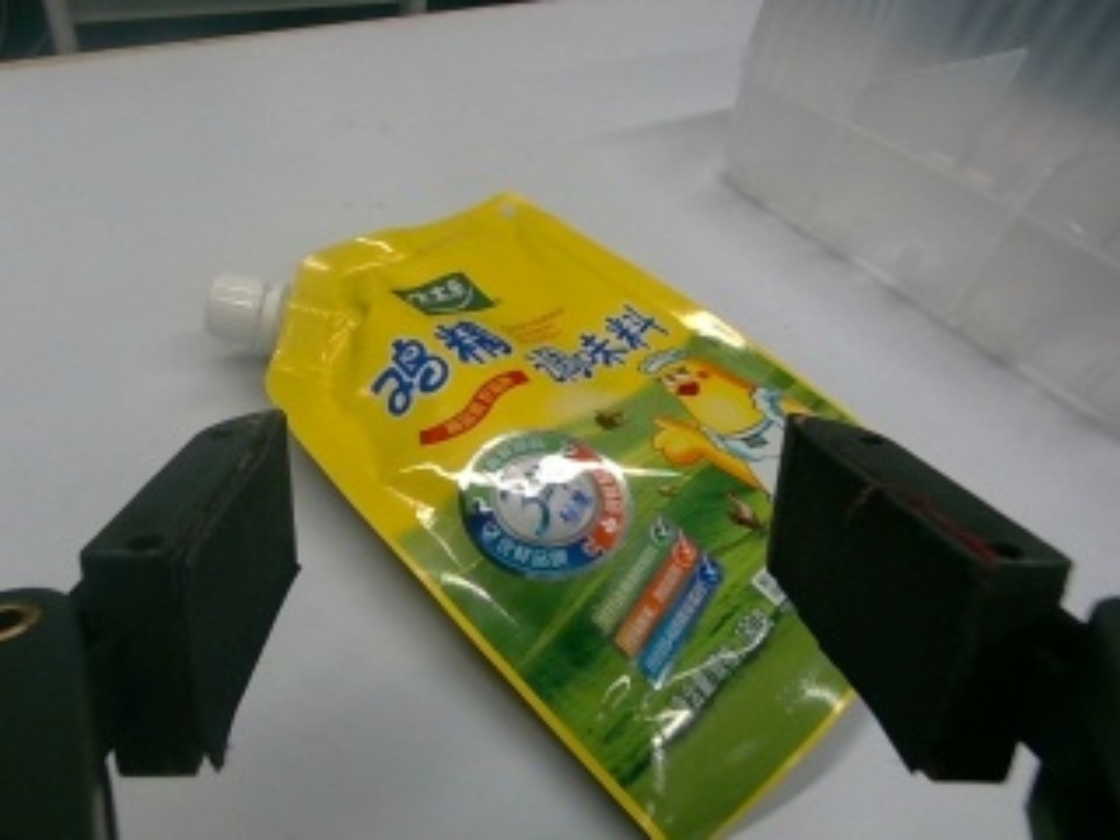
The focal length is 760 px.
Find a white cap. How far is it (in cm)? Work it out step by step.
Pixel: (243, 306)
Edge pixels: (209, 304), (277, 320)
Size in pixels = √((277 − 209)² + (320 − 304)²) = 70 px
Physical size ≈ 2.0 cm
Distance from the camera = focal length × physical size / size in pixels = 760 × 2.0 / 70 = 21.7 cm
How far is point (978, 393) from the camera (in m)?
0.27
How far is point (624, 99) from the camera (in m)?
0.42
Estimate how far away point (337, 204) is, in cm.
31.3
